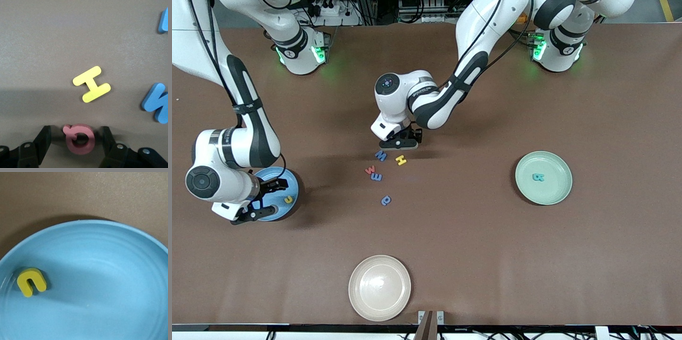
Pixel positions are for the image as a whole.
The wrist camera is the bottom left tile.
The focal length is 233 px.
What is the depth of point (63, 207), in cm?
20.0
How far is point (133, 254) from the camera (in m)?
0.211
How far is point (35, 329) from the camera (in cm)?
23.6
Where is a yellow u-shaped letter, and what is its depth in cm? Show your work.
Position in the image: (32, 281)
Opposite edges: (19, 288), (42, 276)
Size in pixels = √((42 − 19)² + (288 − 276)²) = 26 px
Physical size ≈ 2.5 cm
Distance from the camera = focal length × physical size ÷ size in pixels = 233 × 2.5 ÷ 26 = 22.4 cm
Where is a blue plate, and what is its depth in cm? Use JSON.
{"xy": [140, 298], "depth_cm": 23.0}
